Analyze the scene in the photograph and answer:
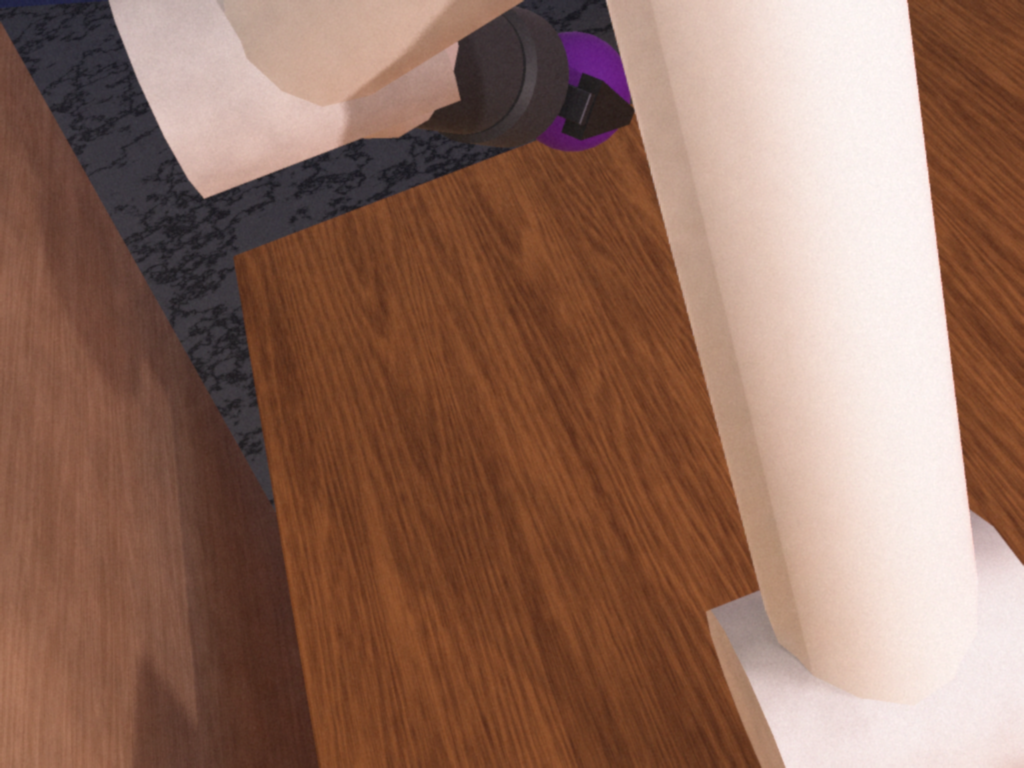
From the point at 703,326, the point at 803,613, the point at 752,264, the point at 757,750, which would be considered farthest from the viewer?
the point at 757,750

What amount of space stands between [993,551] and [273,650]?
2.638 feet

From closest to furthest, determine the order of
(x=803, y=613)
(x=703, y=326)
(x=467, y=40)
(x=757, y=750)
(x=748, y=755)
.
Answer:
(x=703, y=326)
(x=803, y=613)
(x=757, y=750)
(x=467, y=40)
(x=748, y=755)

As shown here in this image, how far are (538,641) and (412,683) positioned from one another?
8.0cm

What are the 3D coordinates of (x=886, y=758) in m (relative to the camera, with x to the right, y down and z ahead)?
(0.135, 0.135, 0.503)

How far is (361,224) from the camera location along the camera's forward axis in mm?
1242

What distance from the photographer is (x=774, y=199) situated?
0.37 m

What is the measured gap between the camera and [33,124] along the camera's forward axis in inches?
42.50

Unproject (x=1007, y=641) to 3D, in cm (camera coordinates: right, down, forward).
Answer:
(17.9, 9.3, 50.4)

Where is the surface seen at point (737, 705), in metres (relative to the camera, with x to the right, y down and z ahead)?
(0.096, 0.137, 0.594)

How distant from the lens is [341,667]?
86.6 centimetres

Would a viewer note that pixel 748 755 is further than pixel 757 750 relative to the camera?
Yes

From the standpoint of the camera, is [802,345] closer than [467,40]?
Yes

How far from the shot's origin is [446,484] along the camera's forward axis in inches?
37.89

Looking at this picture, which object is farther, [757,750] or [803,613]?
[757,750]

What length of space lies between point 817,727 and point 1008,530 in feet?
1.16

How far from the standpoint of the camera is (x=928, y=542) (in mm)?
460

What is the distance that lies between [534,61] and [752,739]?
1.084 feet

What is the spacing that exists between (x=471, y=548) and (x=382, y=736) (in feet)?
0.47

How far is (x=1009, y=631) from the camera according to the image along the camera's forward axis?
0.51m

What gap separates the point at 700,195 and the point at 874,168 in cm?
4.7

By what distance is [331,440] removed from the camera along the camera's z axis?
1.03 meters

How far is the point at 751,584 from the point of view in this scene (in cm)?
82.7
